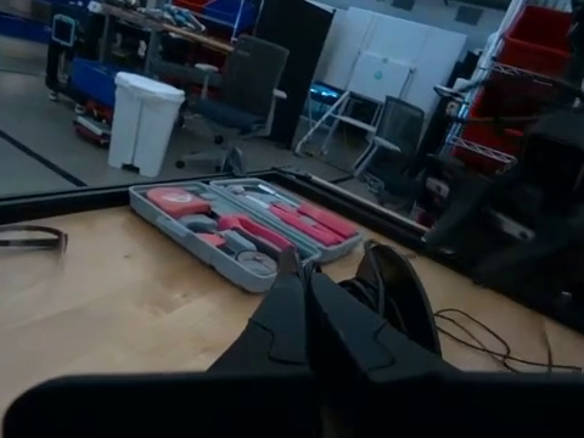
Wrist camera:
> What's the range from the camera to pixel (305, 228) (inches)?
Around 19.8 in
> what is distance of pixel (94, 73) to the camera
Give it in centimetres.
Around 290.7 cm
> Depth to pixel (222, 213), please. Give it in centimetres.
Around 46.5 cm
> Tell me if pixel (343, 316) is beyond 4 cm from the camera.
Yes
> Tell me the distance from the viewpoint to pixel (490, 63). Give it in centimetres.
Around 168.5 cm
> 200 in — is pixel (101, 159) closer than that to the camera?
Yes
